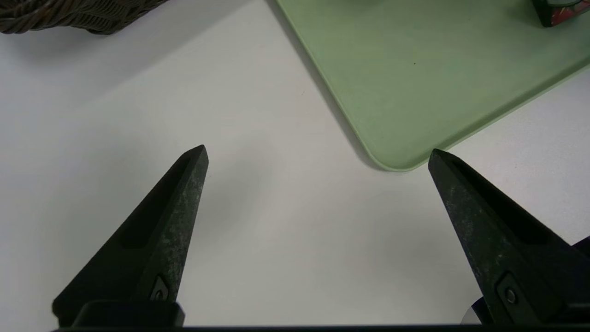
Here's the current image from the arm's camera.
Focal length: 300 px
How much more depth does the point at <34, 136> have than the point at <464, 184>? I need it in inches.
8.1 in.
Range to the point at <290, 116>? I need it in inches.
11.6 in.
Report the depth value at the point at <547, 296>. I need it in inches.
2.5 in.
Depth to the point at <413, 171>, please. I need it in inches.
11.4 in.
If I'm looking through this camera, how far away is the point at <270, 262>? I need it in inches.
11.5 in.
